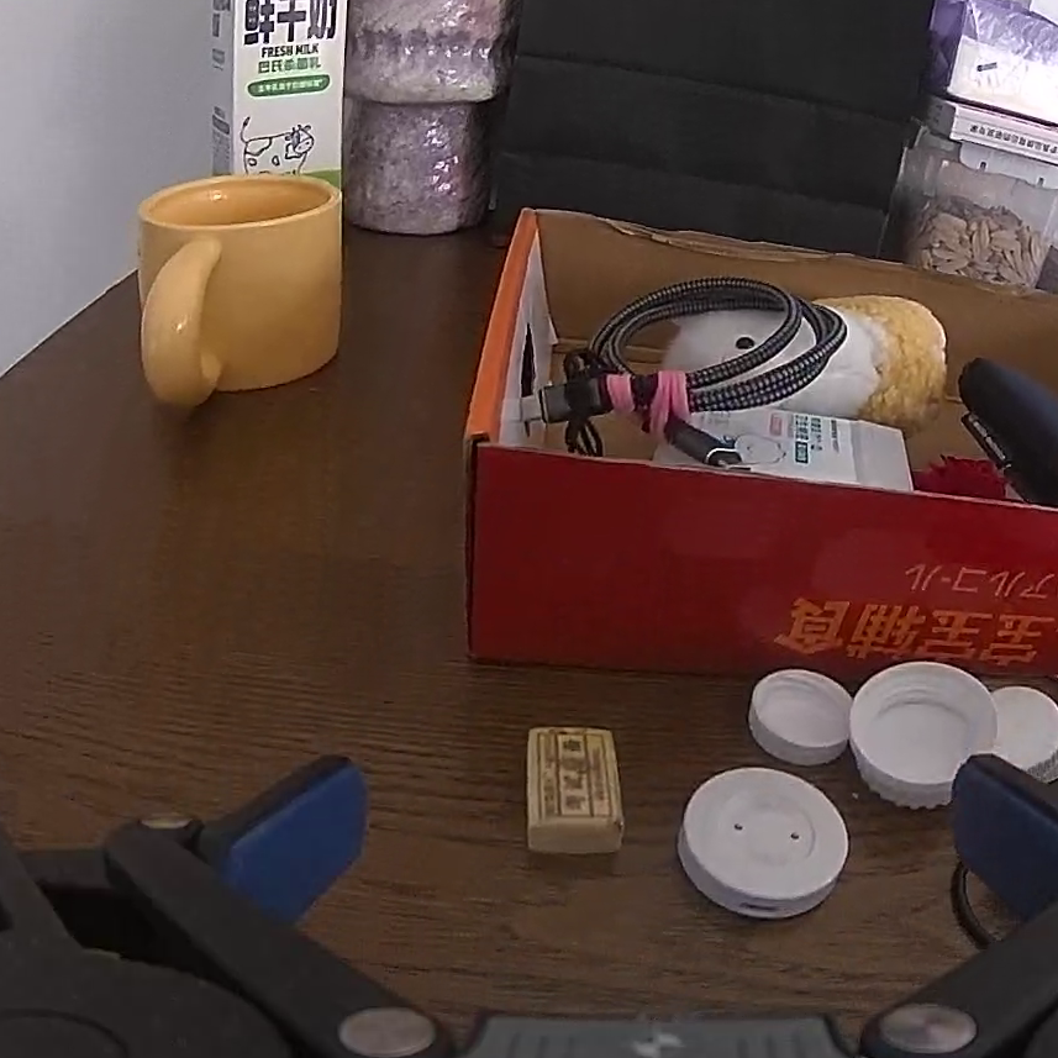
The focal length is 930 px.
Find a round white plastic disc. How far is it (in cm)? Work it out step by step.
Position in the image: (764, 846)
Opposite edges: (684, 812), (839, 874)
Size in pixels = sqrt((839 - 684)^2 + (874 - 812)^2) = 167 px
Physical size: about 4.0 cm
Depth = focal length * physical size / size in pixels = 930 * 4.0 / 167 = 22.3 cm
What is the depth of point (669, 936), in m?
0.195
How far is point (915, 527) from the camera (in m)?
0.238
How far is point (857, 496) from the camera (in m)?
0.231
